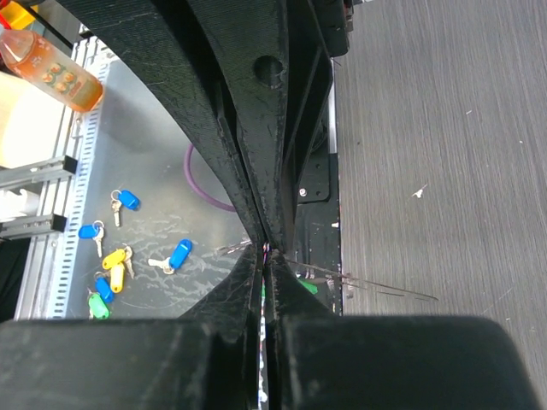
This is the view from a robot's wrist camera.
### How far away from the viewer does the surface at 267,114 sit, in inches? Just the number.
4.2

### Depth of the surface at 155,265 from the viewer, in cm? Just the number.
57.0

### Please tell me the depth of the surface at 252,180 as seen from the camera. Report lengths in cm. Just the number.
12.7

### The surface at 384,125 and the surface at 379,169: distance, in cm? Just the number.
6.5

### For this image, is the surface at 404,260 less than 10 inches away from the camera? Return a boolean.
false

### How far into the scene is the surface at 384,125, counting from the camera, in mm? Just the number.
501

